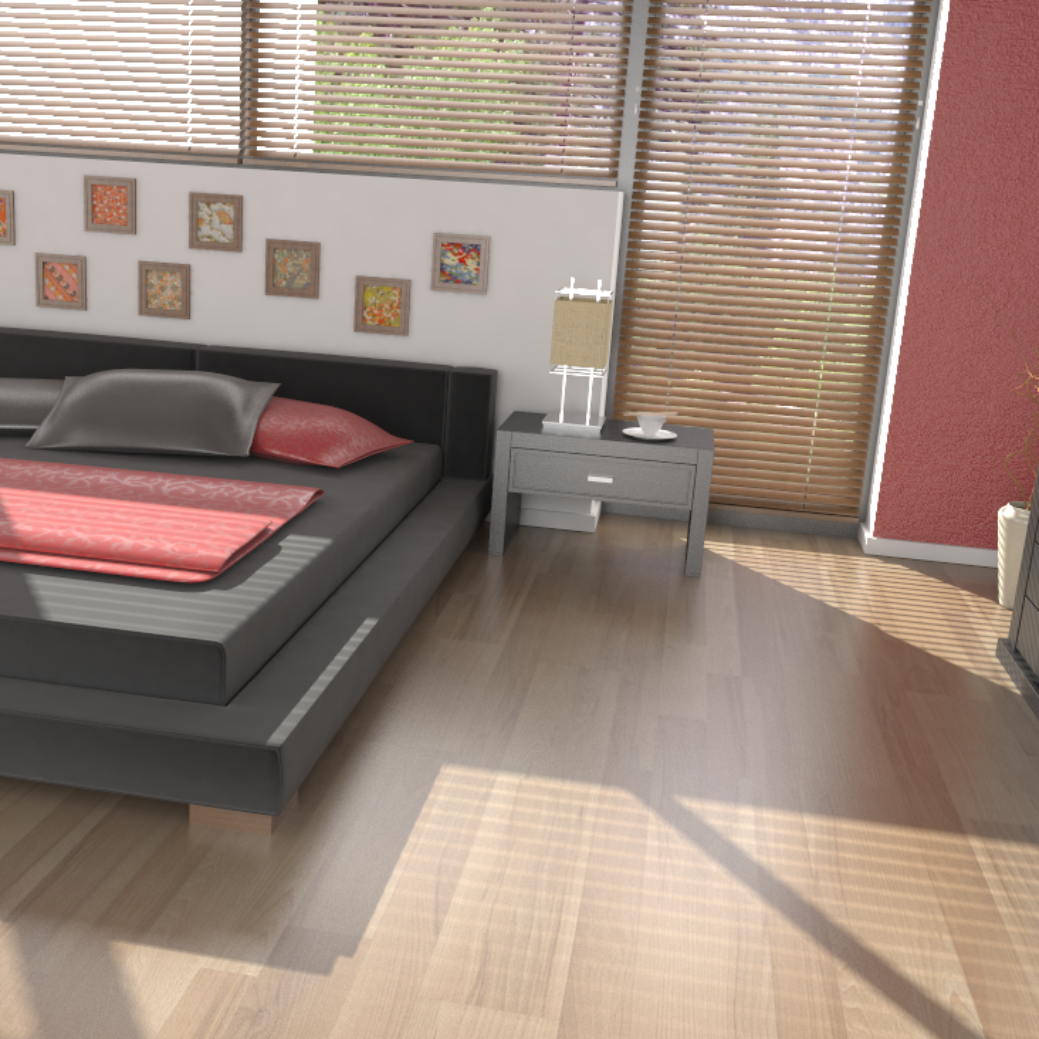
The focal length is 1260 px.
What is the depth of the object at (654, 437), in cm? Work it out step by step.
Endpoints: (622, 431), (677, 436)
Real size ≈ 18.1 cm
Apparent size = √((677 − 622)² + (436 − 431)²) = 55 px
Distance from the camera = focal length × real size ÷ apparent size = 1260 × 18.1 ÷ 55 = 414.7 cm
